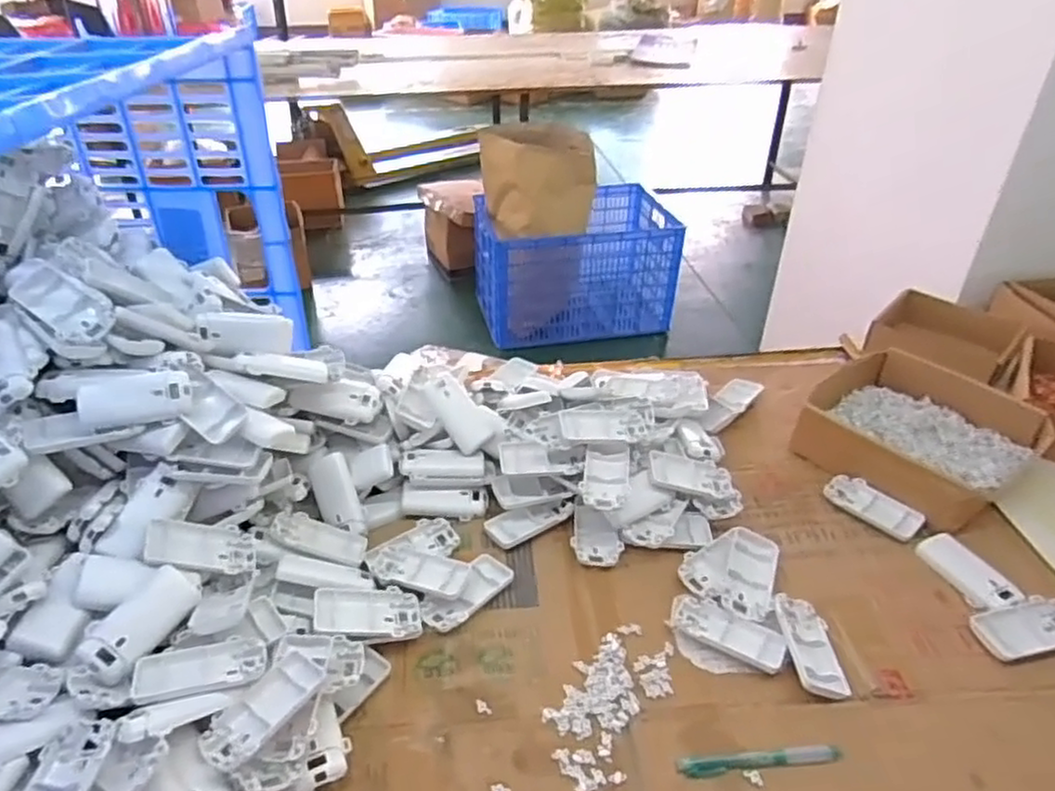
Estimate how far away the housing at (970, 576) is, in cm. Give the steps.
Opposite edges: (926, 538), (1007, 606)
Real span across the line of sight ≈ 10.4 cm
Span in pixels = √((1007 - 926)² + (606 - 538)²) = 106 px
Focal length ≈ 700 px
Distance = focal length · real span / span in pixels = 700 · 10.4 / 106 = 68.7 cm
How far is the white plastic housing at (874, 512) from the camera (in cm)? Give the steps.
Opposite edges: (829, 481), (920, 531)
Real span across the line of sight ≈ 11.3 cm
Span in pixels = √((920 - 829)² + (531 - 481)²) = 104 px
Distance = focal length · real span / span in pixels = 700 · 11.3 / 104 = 76.1 cm
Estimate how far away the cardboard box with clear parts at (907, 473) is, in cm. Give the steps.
Opposite edges: (808, 395), (997, 495)
Real span across the line of sight ≈ 24.9 cm
Span in pixels = √((997 - 808)² + (495 - 395)²) = 214 px
Distance = focal length · real span / span in pixels = 700 · 24.9 / 214 = 81.4 cm
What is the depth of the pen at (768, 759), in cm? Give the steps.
Opposite edges: (676, 769), (840, 753)
Real span across the line of sight ≈ 12.8 cm
Span in pixels = √((840 - 676)² + (769 - 753)²) = 165 px
Distance = focal length · real span / span in pixels = 700 · 12.8 / 165 = 54.3 cm
